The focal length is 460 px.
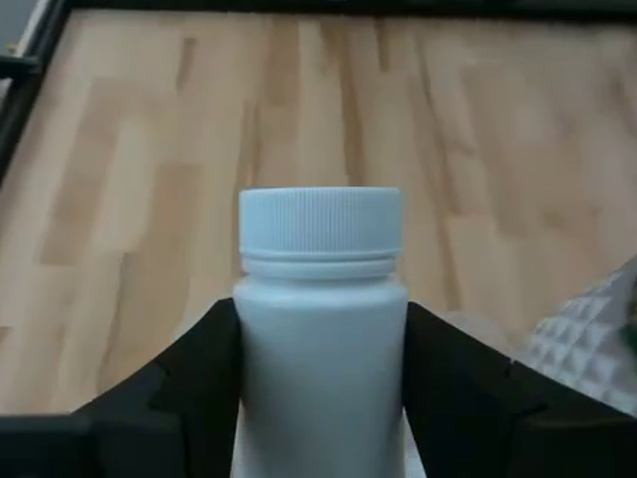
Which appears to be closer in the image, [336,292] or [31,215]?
[336,292]

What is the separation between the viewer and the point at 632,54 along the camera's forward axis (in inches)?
22.59

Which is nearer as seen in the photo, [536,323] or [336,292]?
[336,292]

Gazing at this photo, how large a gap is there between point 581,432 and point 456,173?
0.419m

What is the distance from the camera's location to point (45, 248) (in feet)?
1.214

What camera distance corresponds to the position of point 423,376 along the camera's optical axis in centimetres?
8.8

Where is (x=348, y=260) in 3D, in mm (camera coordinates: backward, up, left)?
(-89, -4, -5)

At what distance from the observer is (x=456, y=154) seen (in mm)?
461

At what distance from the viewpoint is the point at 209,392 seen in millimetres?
71

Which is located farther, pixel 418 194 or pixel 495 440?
pixel 418 194

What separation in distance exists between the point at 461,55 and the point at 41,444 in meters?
0.586

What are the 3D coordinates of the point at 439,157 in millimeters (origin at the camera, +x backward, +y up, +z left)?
(-457, 79, -117)

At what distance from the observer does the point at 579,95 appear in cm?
52.3

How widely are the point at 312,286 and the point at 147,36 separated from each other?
1.758 feet

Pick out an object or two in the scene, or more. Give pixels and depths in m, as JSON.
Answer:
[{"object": "white pill bottle", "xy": [321, 335], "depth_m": 0.087}, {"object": "cap", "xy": [321, 219], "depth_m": 0.088}]

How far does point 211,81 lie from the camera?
1.594 ft

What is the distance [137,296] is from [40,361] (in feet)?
0.278

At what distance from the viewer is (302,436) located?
0.089 meters
